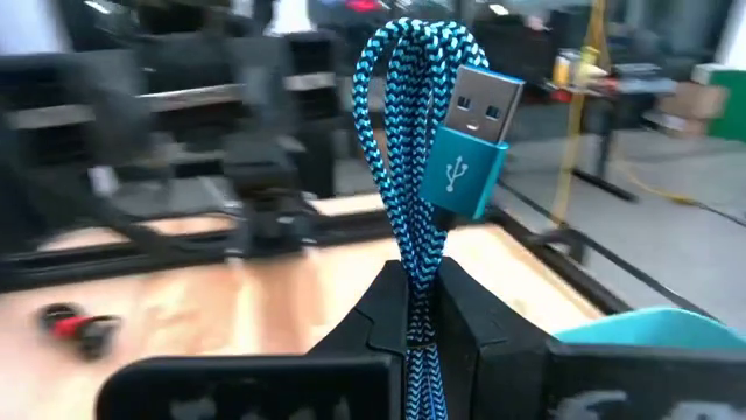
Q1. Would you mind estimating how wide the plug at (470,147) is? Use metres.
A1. 0.015 m.

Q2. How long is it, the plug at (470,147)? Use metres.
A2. 0.036 m.

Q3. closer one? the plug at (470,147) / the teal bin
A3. The plug.

